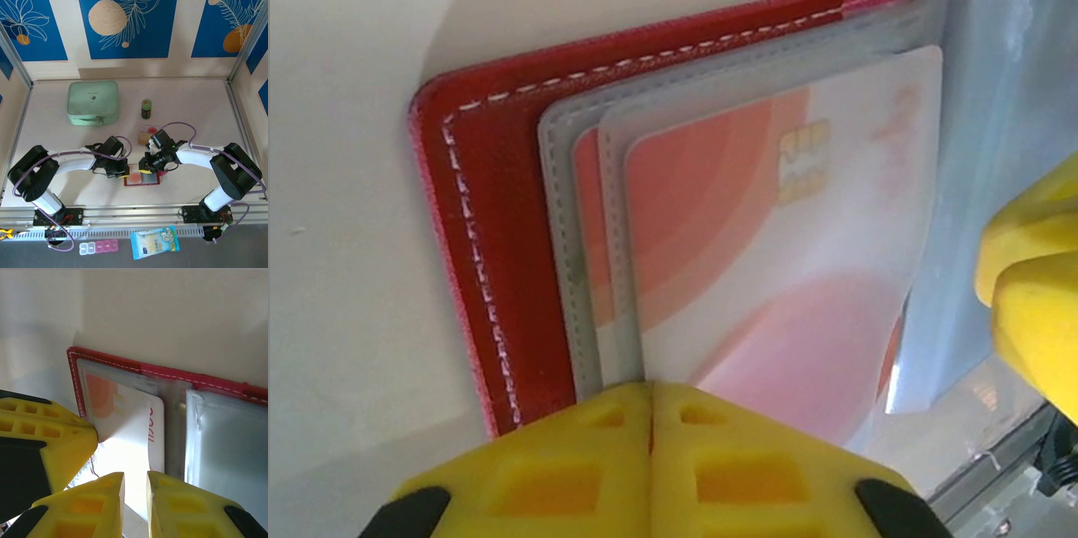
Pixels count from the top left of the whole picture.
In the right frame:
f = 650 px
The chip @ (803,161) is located 43 millimetres from the end effector's fingertips.
